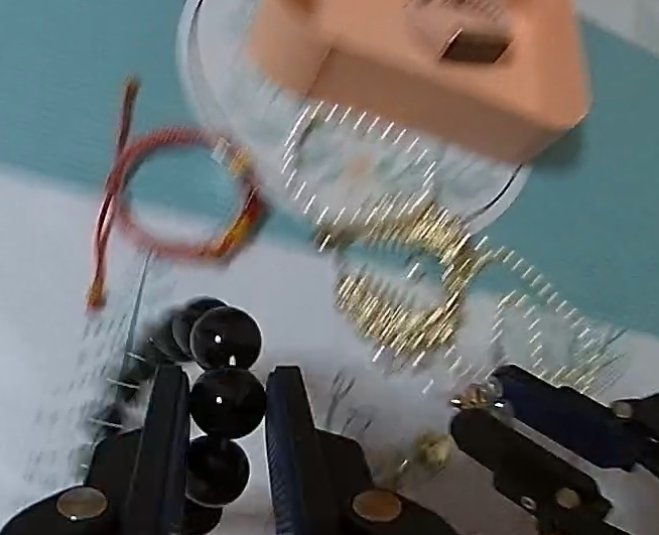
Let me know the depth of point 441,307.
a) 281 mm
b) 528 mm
a
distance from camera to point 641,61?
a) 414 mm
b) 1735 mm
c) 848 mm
a
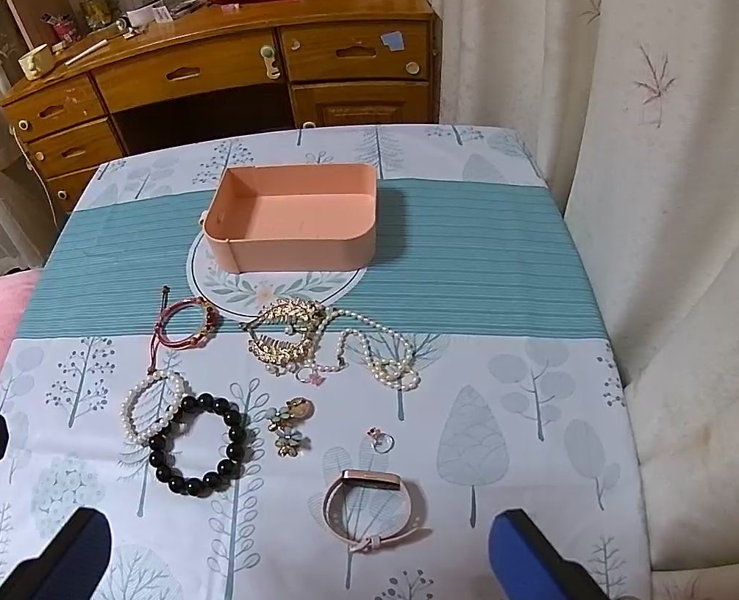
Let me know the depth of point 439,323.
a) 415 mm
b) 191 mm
a
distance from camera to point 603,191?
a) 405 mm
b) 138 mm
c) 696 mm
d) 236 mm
a
